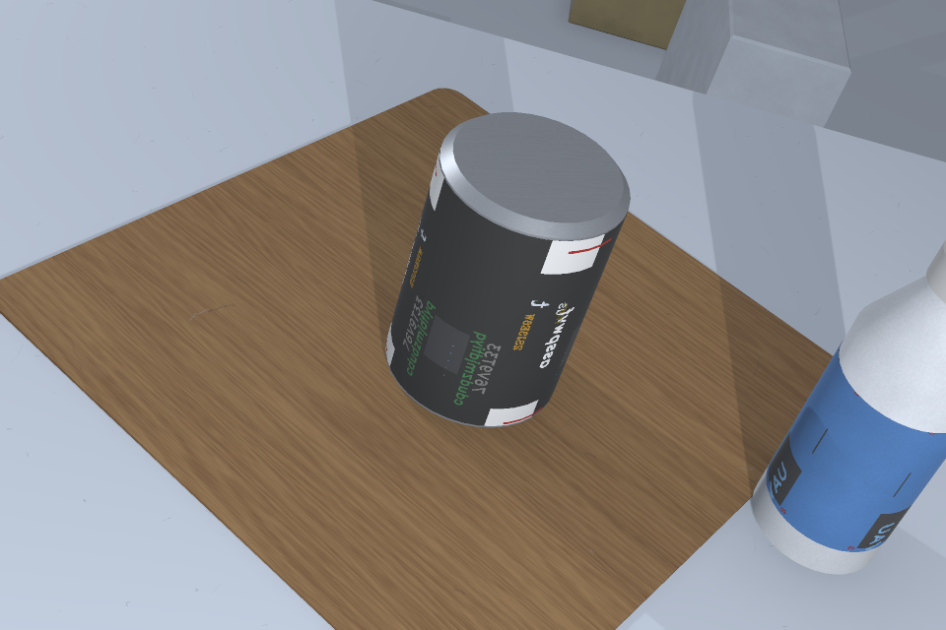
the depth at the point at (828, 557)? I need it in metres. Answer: The range from the camera to the point at (828, 557) is 0.535m.
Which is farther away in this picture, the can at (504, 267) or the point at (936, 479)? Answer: Out of the can at (504, 267) and the point at (936, 479), the one further from the camera is the point at (936, 479).
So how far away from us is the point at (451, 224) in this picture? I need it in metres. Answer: The point at (451, 224) has a depth from the camera of 0.495m.
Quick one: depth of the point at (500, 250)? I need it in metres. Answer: The range from the camera to the point at (500, 250) is 0.487m.
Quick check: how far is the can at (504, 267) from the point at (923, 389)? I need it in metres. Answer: Measured point to point, the can at (504, 267) and the point at (923, 389) are 0.154m apart.
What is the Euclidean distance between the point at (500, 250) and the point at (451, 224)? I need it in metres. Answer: From the point at (500, 250) to the point at (451, 224) it is 0.021m.
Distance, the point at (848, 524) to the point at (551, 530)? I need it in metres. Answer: The direct distance between the point at (848, 524) and the point at (551, 530) works out to 0.114m.
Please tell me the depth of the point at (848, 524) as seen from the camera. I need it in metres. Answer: The photo places the point at (848, 524) at a depth of 0.521m.
